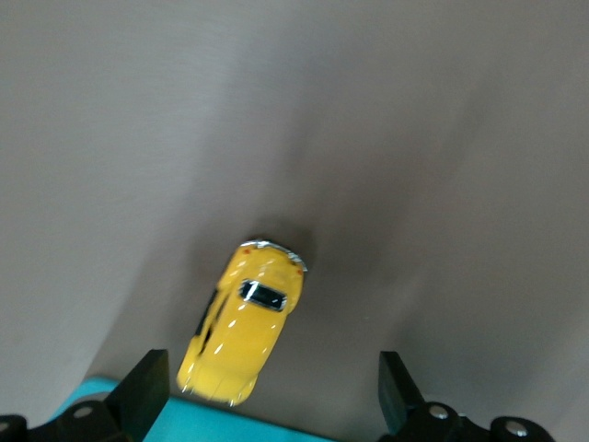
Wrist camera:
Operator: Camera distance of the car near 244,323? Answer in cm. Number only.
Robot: 19.0
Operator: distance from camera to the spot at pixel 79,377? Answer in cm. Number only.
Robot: 22.5
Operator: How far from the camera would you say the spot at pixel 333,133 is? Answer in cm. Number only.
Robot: 20.1
